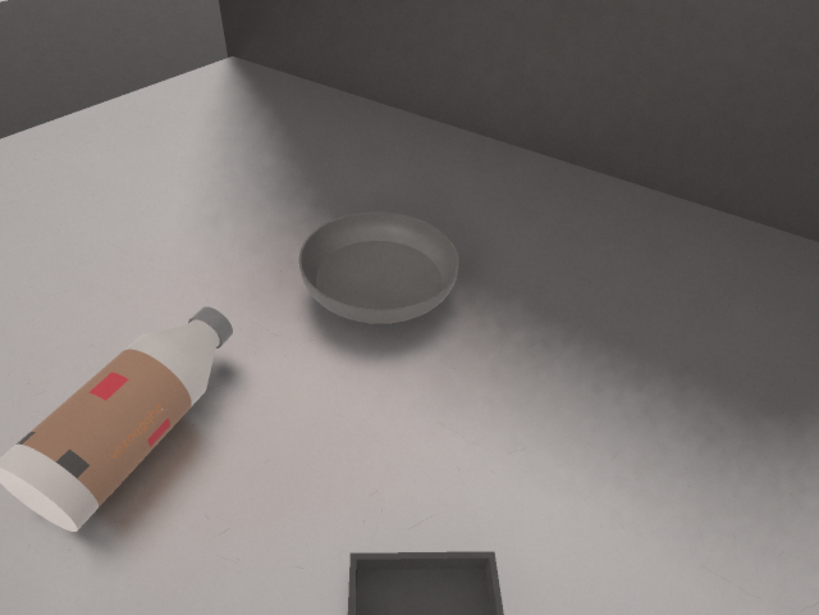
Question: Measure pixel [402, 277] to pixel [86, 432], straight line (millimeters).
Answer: 278

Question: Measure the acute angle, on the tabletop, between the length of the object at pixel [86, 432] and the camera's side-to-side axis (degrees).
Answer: 66

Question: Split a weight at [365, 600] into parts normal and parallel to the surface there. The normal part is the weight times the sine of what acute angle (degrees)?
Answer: 90

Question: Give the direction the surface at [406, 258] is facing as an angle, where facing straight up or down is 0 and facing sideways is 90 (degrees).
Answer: 0

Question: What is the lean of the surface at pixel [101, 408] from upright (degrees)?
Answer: 73

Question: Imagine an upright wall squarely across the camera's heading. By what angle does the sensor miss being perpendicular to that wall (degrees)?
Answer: 47

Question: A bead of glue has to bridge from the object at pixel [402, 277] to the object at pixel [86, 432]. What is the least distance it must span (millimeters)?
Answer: 71

